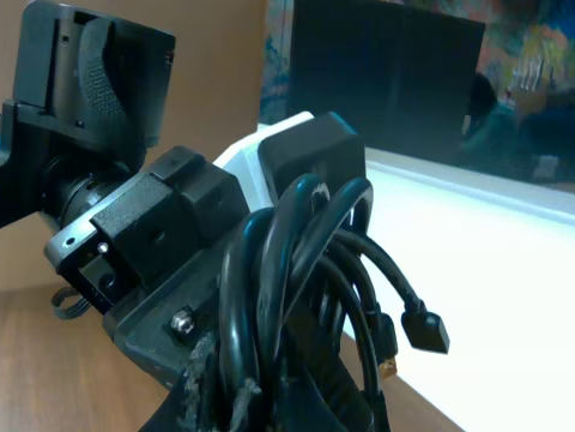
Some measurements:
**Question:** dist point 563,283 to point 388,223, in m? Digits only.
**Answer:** 0.28

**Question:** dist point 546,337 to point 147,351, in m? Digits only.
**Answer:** 0.58

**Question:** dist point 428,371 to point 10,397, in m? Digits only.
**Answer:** 0.69

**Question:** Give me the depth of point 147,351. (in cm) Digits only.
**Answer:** 12

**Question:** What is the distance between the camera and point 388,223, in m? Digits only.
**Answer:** 0.75

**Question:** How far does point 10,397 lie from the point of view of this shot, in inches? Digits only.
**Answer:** 22

